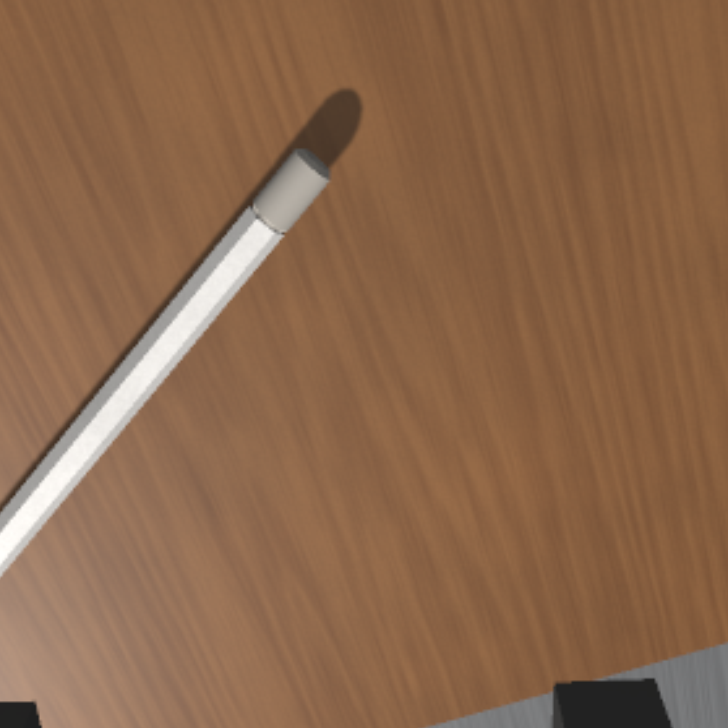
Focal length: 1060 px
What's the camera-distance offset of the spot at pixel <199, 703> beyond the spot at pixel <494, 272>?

3.5 centimeters

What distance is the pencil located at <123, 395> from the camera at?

19.6 centimeters

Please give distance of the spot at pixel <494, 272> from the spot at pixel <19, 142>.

8.5 centimeters

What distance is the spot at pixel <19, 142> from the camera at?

18.6 centimeters

